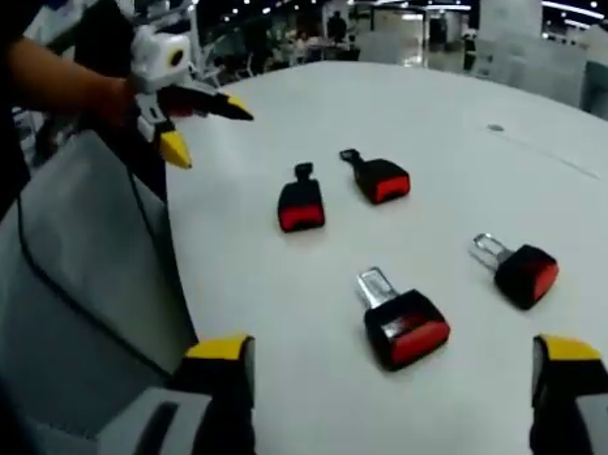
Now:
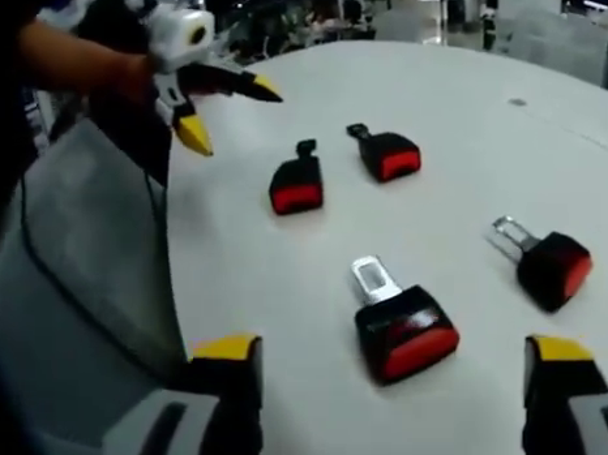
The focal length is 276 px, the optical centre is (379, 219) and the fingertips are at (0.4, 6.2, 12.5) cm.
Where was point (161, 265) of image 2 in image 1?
[164, 275]
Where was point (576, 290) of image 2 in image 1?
[545, 292]
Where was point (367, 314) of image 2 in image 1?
[373, 314]
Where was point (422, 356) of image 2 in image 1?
[421, 346]
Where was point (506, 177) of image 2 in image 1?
[485, 199]
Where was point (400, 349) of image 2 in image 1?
[403, 341]
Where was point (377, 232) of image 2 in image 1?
[375, 247]
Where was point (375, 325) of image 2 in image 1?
[381, 322]
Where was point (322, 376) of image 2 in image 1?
[336, 367]
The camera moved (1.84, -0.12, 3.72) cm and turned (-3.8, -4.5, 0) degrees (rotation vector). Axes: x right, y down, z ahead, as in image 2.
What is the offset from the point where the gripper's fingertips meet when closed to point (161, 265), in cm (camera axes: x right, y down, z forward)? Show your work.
Match in image 1: (164, 275)
Lens distortion: too large to triangulate
Estimated depth: about 22.4 cm
Right of the camera: about -23.4 cm
Down from the camera: about 4.9 cm
From the fingertips = (right, down, depth) - fingertips = (-23.4, 4.9, 22.4) - (0.4, 6.2, 12.5) = (-23.8, -1.3, 9.9) cm
Would closing now pinch that exact spot? no
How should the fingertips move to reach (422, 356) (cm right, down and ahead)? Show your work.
Match in image 1: (421, 346)
Lens distortion: noticeable, but triangulation still works here
Without the rotation = (421, 346) rotated by (3.8, 4.5, 0) degrees = (442, 326)
Shift in y = 326 - 356 = -30 px
Pixels from centre = 326 - 219 = 107 px
Depth = (focal length * move down - pixels from centre * move ahead) / shift = (276 * (-0.12) - 107 * 3.72) / (-30) = (-33.12 - 398.04) / (-30) = -431.16 / (-30) = 14.4 cm
Right of the camera: about 2.4 cm
Down from the camera: about 7.9 cm
From the fingertips = (right, down, depth) - fingertips = (2.4, 7.9, 14.4) - (0.4, 6.2, 12.5) = (2.0, 1.7, 1.9) cm
Would closing now pinch that exact spot? no
